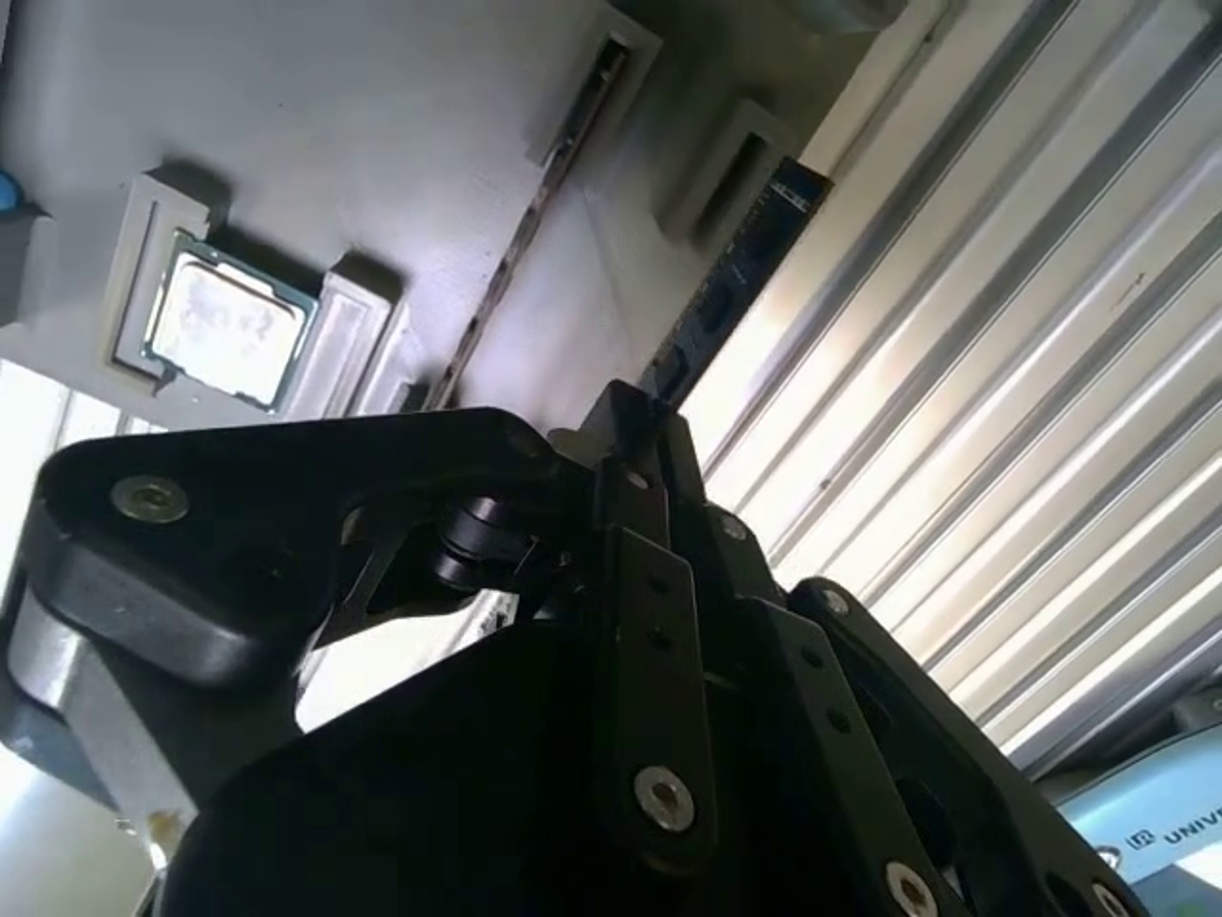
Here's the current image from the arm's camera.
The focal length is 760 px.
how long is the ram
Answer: approx. 50 mm
